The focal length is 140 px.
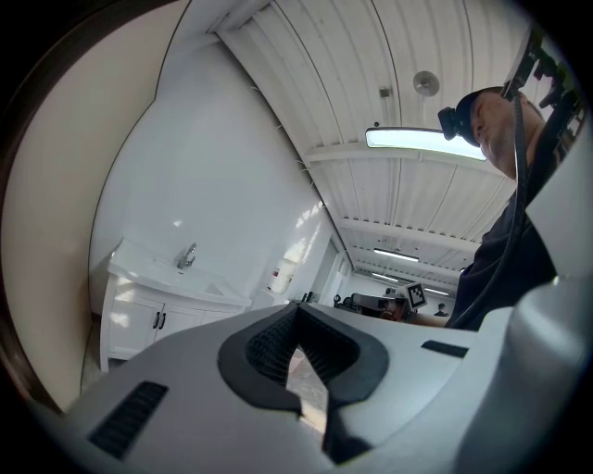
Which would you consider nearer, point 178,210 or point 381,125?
point 178,210

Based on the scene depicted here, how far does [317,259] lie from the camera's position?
10.752 ft

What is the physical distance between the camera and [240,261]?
1566 millimetres

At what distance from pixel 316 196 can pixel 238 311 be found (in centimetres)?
235.5

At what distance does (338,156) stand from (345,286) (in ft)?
14.199

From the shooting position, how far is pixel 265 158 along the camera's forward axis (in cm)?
157.9

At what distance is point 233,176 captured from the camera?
130.4 centimetres

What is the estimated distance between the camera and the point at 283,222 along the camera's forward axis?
208.3 centimetres

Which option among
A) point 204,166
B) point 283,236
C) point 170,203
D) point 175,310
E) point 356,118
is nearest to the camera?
point 175,310

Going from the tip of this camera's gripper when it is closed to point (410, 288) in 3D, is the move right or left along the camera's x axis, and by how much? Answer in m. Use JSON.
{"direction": "right", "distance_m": 0.312}

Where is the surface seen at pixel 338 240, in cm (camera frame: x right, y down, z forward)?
(131.3, 15.1, 422.2)

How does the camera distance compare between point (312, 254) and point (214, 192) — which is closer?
point (214, 192)

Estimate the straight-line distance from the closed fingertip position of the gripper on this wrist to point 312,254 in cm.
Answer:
296.0

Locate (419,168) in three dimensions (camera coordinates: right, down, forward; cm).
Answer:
(161.8, -88.9, 138.3)

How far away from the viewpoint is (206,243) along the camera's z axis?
120.9 cm

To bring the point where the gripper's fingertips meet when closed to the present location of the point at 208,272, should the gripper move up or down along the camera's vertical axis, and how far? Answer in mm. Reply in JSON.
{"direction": "down", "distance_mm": 325}

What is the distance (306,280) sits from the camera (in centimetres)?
301.4

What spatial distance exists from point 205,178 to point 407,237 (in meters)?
3.559

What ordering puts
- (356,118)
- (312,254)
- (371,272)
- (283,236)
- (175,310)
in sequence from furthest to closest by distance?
(371,272), (312,254), (283,236), (356,118), (175,310)

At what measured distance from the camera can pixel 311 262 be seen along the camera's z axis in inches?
120.26

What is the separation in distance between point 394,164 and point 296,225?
1.739m

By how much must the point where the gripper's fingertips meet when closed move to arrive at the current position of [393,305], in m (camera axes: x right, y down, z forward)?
(0.251, 0.136, 0.197)

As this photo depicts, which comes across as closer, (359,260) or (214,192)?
(214,192)

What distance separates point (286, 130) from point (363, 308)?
204.1 cm

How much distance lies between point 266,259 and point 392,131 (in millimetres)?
2046

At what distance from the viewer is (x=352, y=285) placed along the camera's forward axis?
466.6 cm

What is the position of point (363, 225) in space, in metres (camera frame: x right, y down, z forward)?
(1.592, -0.236, 3.114)
